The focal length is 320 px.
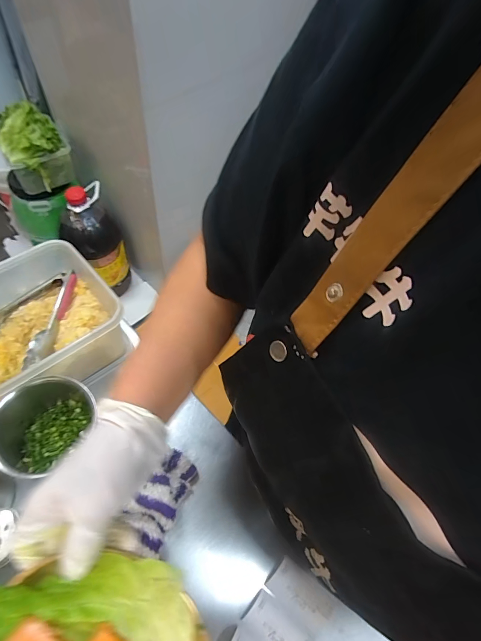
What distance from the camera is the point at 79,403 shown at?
44.1 cm

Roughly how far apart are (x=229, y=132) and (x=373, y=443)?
1.550m

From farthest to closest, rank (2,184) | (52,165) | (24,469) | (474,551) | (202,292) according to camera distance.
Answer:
(2,184), (52,165), (24,469), (202,292), (474,551)

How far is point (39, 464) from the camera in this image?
378 millimetres

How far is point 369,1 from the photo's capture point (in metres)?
0.168

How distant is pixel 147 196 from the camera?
1491 mm

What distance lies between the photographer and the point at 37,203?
1448 millimetres

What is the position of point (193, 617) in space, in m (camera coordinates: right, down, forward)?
(-0.030, 0.201, 0.174)

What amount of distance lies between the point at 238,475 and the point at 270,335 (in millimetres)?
324

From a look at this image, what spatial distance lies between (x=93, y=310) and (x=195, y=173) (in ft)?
3.782

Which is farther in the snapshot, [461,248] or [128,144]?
[128,144]

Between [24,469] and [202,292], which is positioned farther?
[24,469]

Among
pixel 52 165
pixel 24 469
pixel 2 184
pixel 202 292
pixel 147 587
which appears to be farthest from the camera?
pixel 2 184

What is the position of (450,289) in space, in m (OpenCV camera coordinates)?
(0.086, -0.008, 0.157)

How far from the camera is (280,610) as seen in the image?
0.330 meters

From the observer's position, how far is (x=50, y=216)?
59.04 inches

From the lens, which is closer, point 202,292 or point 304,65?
point 304,65

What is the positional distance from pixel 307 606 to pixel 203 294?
389 millimetres

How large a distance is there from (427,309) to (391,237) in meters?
0.036

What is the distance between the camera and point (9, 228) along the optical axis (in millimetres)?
1976

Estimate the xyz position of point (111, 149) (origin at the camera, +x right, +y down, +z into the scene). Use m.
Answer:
(-0.552, -0.661, 1.477)

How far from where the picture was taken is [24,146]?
4.351 ft

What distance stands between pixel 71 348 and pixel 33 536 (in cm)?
28.0
